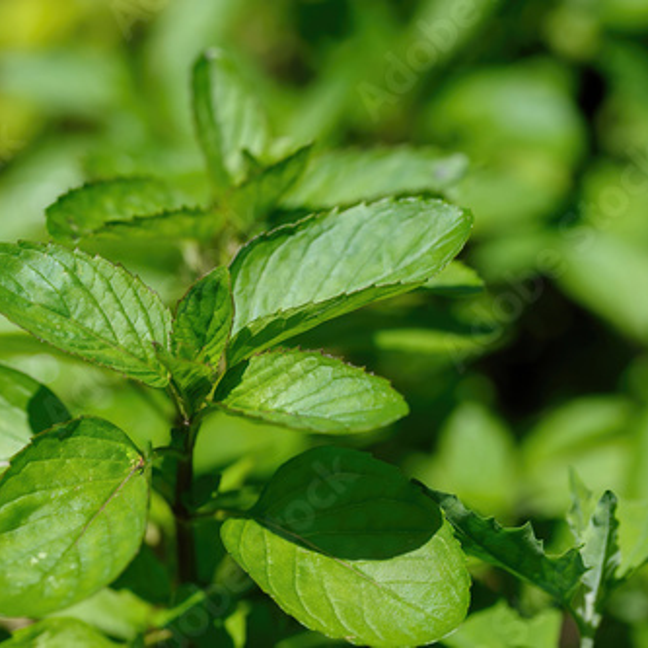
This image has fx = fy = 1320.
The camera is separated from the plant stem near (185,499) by 226 millimetres.
